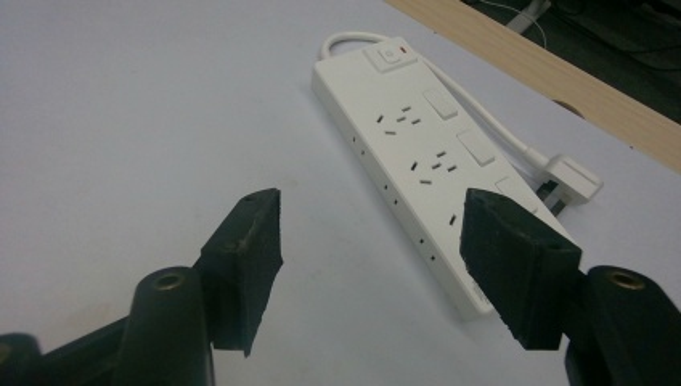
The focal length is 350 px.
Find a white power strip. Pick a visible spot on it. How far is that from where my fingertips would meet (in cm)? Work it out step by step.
Where the fingertips would meet: pixel (367, 213), depth ≈ 11.2 cm
White power strip: pixel (429, 156), depth ≈ 24.0 cm
Forward = object depth - fingertip depth = 24.0 - 11.2 = 12.8 cm
Right of the fingertips ≈ 5.3 cm
Down from the fingertips ≈ -3.1 cm
Straight-line distance = √(forward² + right² + down²) = √(12.8² + 5.3² + (-3.1)²) = 14.2 cm
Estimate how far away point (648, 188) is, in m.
0.275
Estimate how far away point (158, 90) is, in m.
0.274
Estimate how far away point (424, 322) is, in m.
0.212
